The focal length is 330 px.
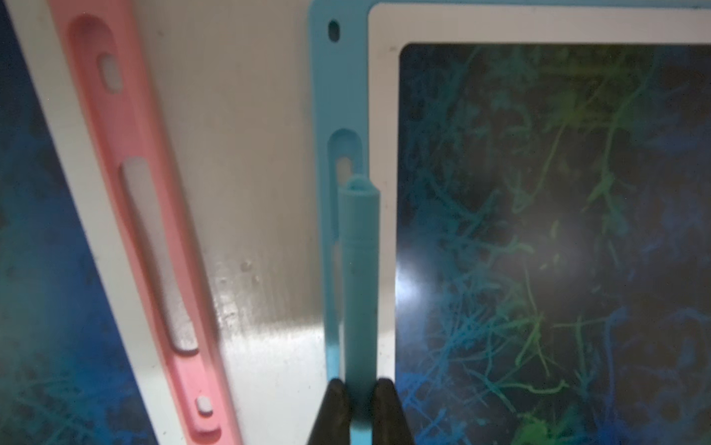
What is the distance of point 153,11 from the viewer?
3.09 inches

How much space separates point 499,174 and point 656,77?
0.055 meters

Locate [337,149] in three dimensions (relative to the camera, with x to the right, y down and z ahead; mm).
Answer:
(-5, -19, 94)

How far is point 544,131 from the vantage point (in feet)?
0.326

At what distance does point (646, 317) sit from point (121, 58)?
0.189 metres

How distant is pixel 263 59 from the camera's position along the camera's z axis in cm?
8.5

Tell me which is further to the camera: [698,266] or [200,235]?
[698,266]

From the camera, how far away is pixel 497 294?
0.380 feet

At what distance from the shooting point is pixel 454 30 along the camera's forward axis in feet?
0.292

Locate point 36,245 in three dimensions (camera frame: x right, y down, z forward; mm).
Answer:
(-85, 6, 90)

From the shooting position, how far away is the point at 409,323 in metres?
0.115

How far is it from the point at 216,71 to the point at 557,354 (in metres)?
0.146

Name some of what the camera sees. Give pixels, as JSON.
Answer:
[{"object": "blue stylus", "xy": [358, 272]}]

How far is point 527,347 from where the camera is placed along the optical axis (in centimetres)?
12.5

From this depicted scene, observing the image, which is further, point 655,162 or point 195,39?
point 655,162

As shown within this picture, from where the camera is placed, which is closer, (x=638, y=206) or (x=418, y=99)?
(x=418, y=99)

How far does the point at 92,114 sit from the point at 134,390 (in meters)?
0.079

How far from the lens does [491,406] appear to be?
13.1 cm
